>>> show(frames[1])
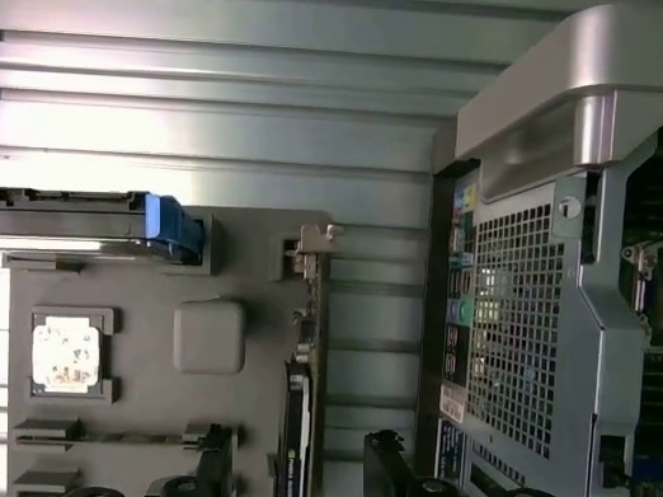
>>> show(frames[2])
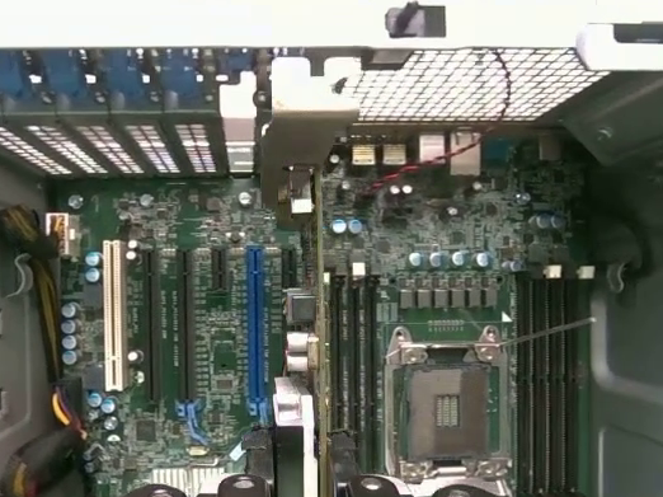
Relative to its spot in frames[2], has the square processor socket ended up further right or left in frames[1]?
left
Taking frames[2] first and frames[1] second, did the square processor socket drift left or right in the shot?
left
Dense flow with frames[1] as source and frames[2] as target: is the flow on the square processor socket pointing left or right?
right
